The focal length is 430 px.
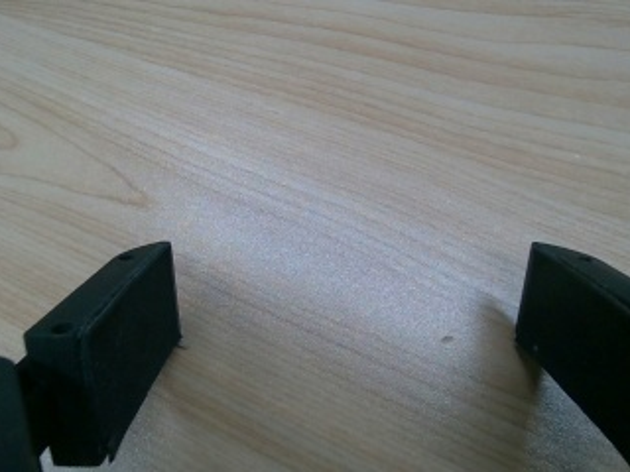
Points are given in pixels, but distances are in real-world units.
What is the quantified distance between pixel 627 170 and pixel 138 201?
0.14 metres

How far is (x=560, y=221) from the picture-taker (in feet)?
0.38

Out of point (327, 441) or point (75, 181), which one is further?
point (75, 181)

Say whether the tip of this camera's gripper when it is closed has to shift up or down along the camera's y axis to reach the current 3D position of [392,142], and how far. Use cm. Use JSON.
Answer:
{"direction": "up", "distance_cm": 3.5}

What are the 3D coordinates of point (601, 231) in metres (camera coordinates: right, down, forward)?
(0.077, -0.001, 0.115)

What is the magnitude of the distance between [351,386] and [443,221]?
5.0 cm

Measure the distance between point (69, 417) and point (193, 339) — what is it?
0.04 m

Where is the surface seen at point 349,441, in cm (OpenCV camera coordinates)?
(0.7, 4.3, 9.0)

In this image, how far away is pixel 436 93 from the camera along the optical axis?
0.14 metres

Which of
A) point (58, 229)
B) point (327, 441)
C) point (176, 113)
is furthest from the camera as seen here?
point (176, 113)

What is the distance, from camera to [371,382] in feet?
0.32

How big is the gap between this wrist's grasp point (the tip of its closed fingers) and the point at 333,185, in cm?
2.3

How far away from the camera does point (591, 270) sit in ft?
0.25

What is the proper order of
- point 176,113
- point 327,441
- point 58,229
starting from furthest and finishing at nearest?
point 176,113 → point 58,229 → point 327,441

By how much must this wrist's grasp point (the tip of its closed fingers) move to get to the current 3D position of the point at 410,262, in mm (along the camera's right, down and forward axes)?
(17, 0, -2)

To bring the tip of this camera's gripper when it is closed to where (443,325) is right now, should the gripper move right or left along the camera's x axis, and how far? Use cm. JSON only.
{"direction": "right", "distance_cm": 2.3}

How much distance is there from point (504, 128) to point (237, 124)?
0.271 feet

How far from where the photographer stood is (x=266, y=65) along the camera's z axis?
14.5 centimetres

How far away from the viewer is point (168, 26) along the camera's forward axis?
15.4 centimetres

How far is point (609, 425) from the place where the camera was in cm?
6.9

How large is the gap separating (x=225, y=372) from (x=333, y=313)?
0.093ft

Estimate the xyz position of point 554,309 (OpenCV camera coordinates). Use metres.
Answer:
(0.044, 0.014, 0.079)

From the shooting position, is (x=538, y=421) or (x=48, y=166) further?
(x=48, y=166)

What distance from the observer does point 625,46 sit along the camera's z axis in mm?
151

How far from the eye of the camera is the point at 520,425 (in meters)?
0.09

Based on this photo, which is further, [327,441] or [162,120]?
[162,120]
